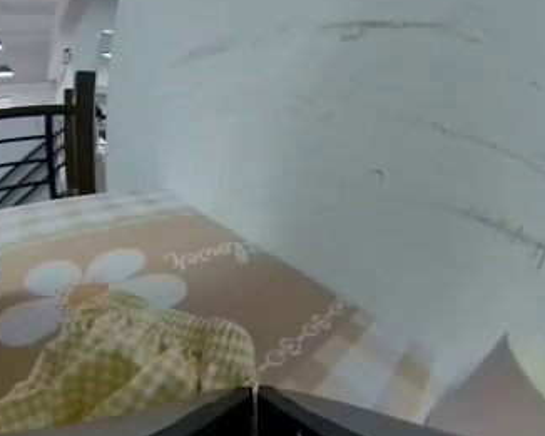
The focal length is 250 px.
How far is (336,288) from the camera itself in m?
0.276

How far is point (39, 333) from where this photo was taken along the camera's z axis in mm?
139

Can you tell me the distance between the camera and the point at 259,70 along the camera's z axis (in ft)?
1.070

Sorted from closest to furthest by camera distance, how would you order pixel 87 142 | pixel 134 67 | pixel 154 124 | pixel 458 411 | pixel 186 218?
pixel 458 411, pixel 186 218, pixel 154 124, pixel 134 67, pixel 87 142

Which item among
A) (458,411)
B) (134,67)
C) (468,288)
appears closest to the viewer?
(458,411)

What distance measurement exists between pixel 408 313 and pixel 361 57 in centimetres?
25.6

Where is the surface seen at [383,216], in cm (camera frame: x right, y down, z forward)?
(10.7, -0.4, 23.8)

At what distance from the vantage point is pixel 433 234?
207 millimetres

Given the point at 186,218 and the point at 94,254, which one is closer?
the point at 94,254

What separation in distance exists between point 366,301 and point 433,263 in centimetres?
8.1

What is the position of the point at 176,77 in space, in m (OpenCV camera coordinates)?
(-0.186, -0.290, 0.473)

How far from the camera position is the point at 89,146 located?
5.687 ft

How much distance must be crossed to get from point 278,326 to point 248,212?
0.193 m

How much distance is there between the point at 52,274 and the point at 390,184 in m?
0.355

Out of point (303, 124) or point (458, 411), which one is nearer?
point (458, 411)

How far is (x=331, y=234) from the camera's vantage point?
278 mm

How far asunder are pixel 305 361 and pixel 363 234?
0.456 feet

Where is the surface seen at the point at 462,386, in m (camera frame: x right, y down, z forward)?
(0.124, 0.100, 0.118)

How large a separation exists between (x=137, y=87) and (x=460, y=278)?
78.9 centimetres

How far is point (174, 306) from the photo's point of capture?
8.19 inches

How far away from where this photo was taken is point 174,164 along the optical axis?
50.6cm

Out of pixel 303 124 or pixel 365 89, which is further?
pixel 303 124

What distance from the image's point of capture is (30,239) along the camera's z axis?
259 mm
